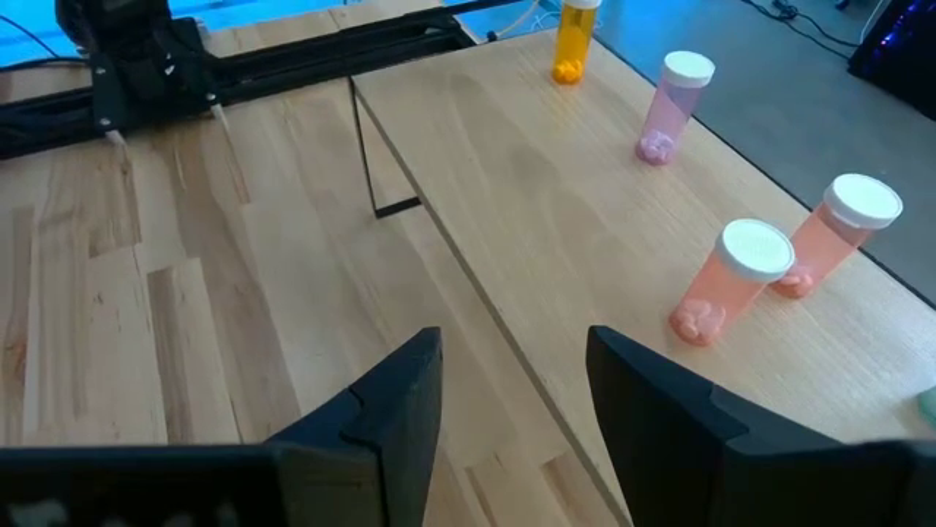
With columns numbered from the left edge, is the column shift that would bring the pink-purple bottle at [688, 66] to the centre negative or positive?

negative

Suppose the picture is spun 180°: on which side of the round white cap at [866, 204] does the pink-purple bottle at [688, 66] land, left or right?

right

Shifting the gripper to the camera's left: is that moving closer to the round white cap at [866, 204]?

no

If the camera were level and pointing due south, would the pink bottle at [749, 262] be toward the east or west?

west

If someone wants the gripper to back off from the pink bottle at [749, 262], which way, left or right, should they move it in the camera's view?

left

